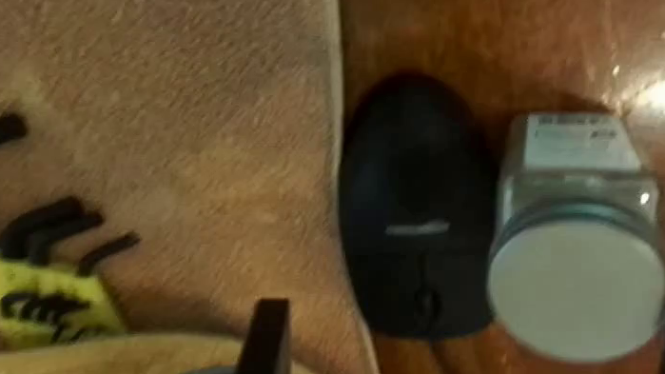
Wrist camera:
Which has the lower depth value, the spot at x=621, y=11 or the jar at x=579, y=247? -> jar at x=579, y=247
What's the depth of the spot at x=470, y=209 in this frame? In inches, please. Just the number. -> 9.8
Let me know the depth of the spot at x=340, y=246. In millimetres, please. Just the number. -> 278
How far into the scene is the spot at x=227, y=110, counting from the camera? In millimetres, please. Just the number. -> 265
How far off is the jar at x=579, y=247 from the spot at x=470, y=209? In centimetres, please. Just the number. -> 8.8
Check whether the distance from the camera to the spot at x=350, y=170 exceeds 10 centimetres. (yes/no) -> yes
